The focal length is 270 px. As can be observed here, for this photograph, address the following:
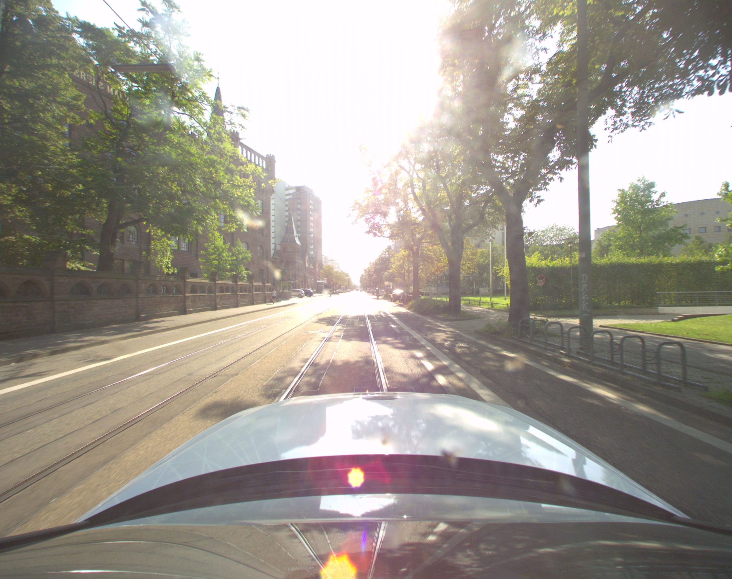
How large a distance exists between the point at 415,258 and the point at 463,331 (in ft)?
53.7

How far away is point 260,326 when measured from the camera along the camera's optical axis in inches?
475

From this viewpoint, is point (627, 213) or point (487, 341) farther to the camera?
point (627, 213)

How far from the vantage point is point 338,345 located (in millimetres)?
7632

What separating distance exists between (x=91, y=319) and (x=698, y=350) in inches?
764

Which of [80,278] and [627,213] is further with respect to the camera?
[627,213]

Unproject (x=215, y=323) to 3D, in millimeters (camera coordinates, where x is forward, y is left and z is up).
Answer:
(13823, 7859, -1785)

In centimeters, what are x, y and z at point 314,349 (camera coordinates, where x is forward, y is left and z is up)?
(707, 147, -157)

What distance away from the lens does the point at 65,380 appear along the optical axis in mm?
4808

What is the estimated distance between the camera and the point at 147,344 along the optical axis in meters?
8.30

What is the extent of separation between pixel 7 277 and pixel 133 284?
4635mm

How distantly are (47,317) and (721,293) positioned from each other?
34.7 meters

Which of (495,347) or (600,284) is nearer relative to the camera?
(495,347)

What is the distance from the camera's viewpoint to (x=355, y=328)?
10.9 metres

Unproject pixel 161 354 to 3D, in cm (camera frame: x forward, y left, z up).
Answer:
(664, 509, -159)

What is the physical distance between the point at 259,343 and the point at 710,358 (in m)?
10.7

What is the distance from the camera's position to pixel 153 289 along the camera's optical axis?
565 inches

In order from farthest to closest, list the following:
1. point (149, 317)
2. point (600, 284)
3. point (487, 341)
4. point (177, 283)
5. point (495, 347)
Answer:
point (600, 284) > point (177, 283) > point (149, 317) > point (487, 341) > point (495, 347)

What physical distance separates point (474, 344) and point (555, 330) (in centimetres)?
433

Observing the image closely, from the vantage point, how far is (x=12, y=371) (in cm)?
560

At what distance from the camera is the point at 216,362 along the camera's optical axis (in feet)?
19.5

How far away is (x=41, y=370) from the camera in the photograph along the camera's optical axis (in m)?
5.56

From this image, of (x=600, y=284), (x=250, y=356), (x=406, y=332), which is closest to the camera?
(x=250, y=356)
